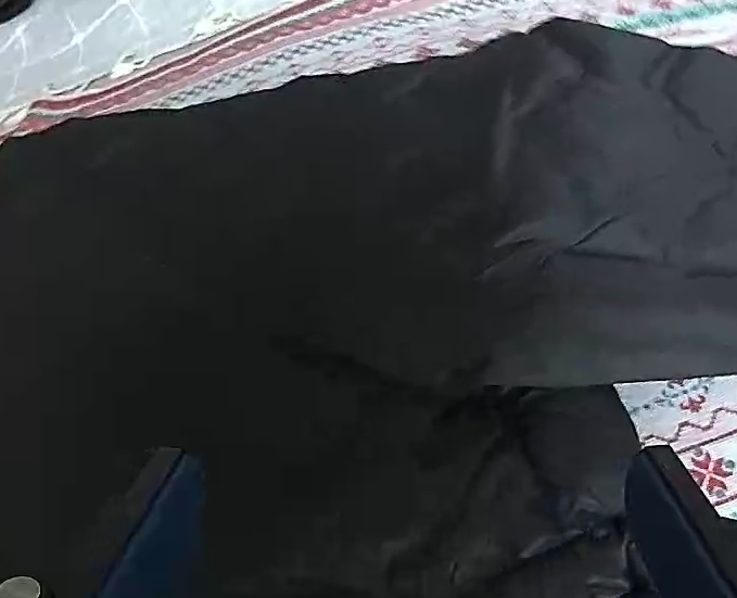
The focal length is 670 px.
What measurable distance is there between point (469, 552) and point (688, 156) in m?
0.190

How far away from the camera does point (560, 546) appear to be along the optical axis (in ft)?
0.562

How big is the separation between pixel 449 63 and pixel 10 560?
0.300 meters

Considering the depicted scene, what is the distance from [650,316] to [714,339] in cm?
2.5

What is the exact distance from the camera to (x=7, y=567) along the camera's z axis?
202mm

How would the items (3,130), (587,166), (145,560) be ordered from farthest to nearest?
(3,130)
(587,166)
(145,560)

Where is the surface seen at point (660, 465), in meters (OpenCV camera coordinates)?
(0.047, 0.028, 0.100)

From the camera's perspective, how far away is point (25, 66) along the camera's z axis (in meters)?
0.568

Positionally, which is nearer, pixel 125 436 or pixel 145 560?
pixel 145 560

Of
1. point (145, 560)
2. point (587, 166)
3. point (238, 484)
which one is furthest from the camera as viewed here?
point (587, 166)

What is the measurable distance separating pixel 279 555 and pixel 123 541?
106 millimetres

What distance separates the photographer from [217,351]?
239 millimetres

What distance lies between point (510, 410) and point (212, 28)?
0.422 meters

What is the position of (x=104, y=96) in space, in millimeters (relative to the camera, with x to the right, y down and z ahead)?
(-206, -153, 471)

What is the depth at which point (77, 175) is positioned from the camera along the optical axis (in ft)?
1.163

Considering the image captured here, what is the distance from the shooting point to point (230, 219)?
0.290m

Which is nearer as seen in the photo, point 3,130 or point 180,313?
point 180,313

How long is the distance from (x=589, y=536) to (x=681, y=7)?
1.237ft

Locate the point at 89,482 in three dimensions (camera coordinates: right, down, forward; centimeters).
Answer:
(-9.8, 6.5, 21.5)

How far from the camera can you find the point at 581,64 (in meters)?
0.304

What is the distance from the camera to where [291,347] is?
0.233 m

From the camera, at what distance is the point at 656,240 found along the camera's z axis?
0.774ft

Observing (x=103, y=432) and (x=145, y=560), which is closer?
(x=145, y=560)
